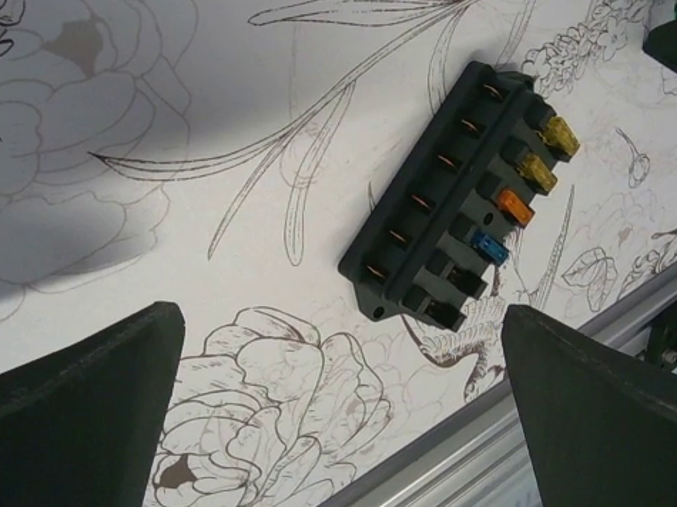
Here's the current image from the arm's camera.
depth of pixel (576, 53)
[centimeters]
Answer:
~23.7 cm
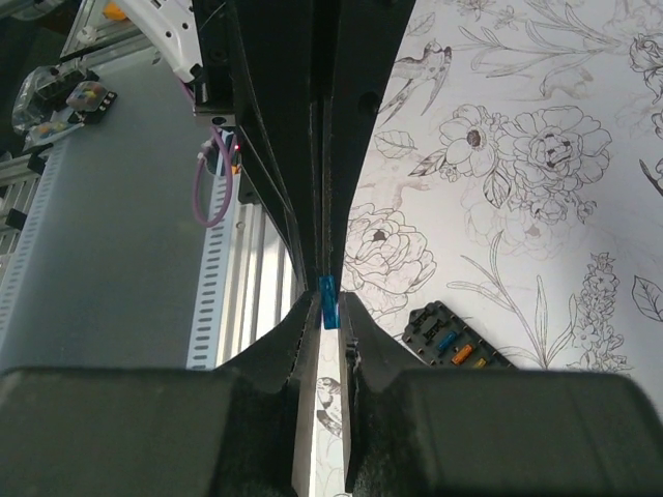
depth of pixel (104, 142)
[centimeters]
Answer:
~69.2 cm
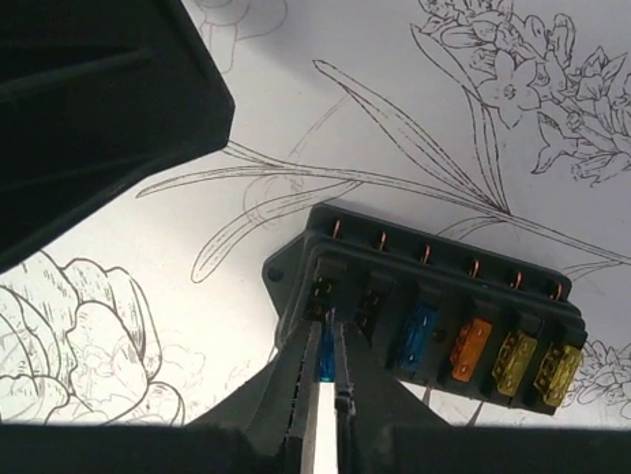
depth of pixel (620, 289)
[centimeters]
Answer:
~19.1 cm
